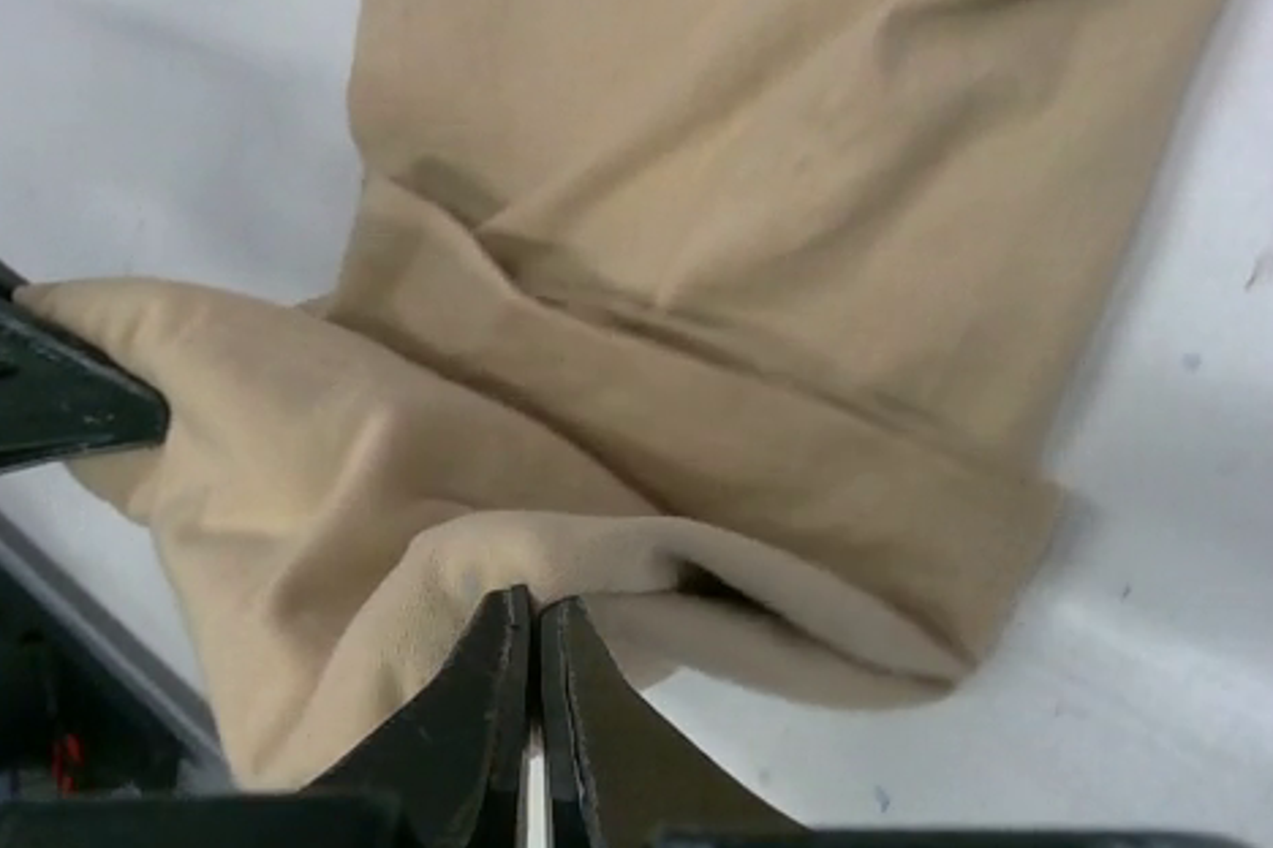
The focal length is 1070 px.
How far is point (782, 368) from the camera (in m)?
0.262
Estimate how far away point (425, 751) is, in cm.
8.9
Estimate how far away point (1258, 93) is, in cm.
19.8
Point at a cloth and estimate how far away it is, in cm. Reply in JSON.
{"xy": [743, 229], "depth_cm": 26.5}
